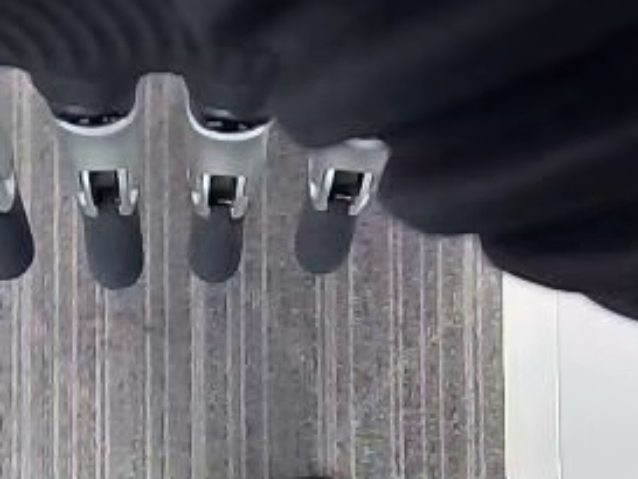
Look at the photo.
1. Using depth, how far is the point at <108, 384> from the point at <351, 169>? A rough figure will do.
44 centimeters
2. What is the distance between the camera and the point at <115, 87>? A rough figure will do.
11 centimeters
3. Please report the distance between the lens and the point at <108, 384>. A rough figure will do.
56 centimeters
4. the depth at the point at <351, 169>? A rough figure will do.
18 centimeters
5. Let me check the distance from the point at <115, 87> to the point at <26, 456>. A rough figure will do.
52 centimeters
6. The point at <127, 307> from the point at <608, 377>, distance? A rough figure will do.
36 centimeters
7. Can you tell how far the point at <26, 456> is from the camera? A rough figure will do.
54 centimeters
